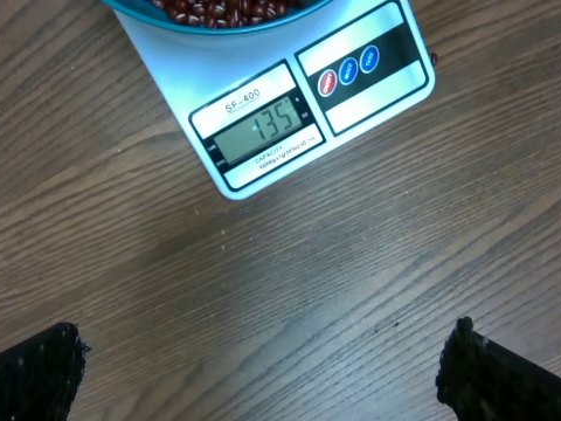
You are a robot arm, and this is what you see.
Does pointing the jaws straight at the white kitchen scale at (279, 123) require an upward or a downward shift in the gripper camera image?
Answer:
up
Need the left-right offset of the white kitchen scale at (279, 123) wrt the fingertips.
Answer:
right by 0.006 meters
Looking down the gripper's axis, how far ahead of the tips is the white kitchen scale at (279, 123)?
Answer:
about 0.164 meters
